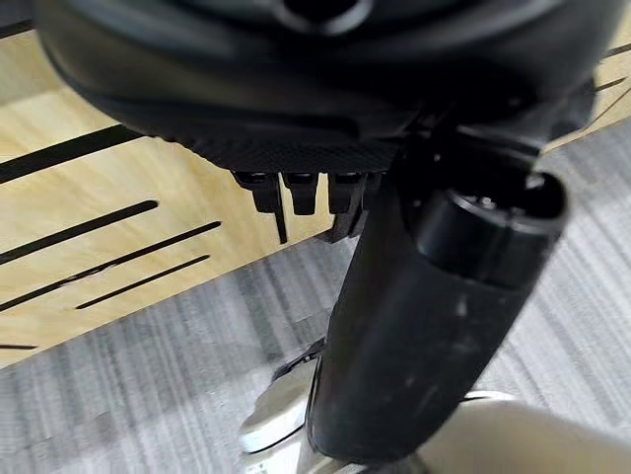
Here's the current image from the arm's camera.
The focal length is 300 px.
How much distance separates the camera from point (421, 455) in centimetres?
11.7 centimeters

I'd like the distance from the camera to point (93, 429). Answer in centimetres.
58.5 centimeters

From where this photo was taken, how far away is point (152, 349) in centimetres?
63.5 centimeters

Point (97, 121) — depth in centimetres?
19.2 centimeters

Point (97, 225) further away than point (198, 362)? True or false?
false

